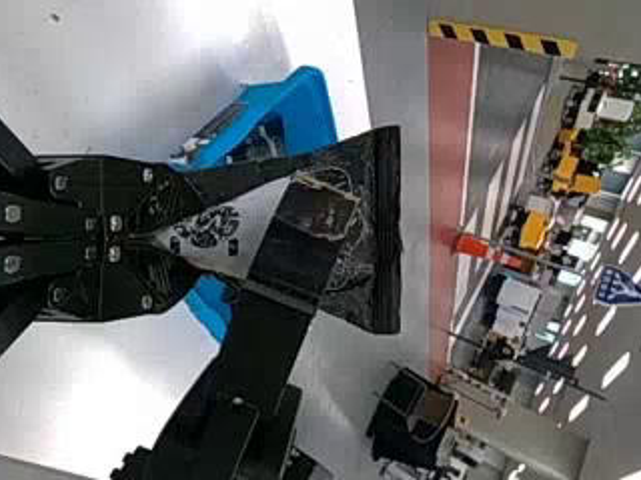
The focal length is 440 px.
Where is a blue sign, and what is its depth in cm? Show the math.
Location: (621, 293)
Edges: (624, 273), (624, 305)
Span in pixels = 305 - 273 = 32 px
Physical span ~ 31.0 cm
Distance from the camera = focal length * physical span / span in pixels = 440 * 31.0 / 32 = 426.2 cm
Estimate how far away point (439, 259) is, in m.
4.644
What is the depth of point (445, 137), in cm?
344.1
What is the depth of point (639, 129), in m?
8.459
